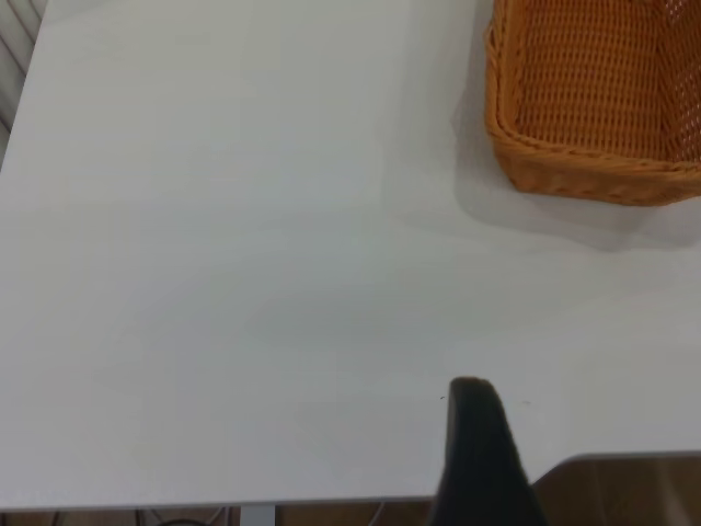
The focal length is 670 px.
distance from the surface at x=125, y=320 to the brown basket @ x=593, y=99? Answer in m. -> 0.434m
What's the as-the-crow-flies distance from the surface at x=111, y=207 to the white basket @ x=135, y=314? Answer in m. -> I can't answer that: there isn't a white basket in the photo.
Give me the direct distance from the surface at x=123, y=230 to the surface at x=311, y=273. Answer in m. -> 0.159m
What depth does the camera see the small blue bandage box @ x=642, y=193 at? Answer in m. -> I don't see the small blue bandage box anywhere in the frame.
